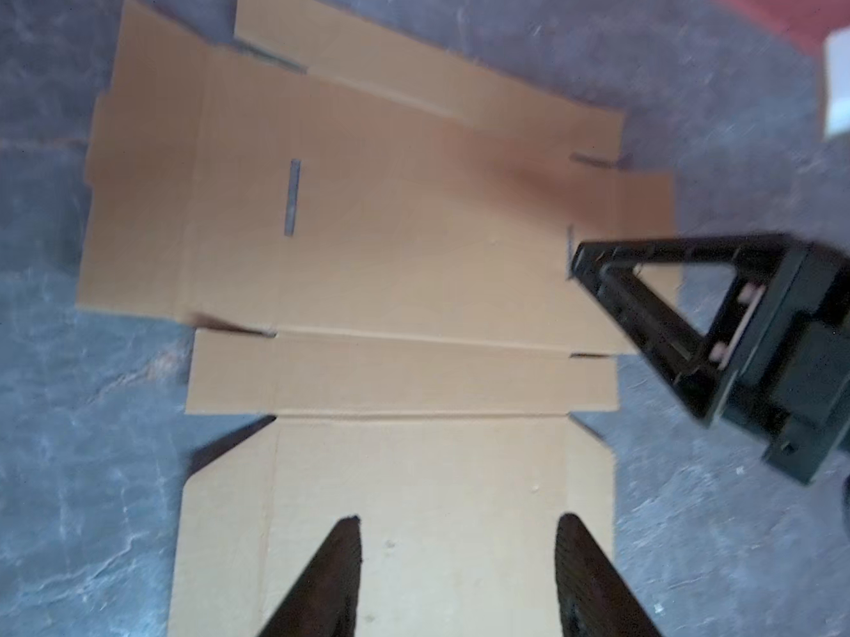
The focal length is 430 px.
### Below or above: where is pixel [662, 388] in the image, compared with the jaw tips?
above

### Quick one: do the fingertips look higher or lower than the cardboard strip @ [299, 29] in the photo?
lower

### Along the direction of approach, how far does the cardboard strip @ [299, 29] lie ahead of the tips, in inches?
9.0

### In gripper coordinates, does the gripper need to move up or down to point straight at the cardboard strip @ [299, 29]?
up

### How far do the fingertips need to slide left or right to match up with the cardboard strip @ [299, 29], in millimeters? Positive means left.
+89

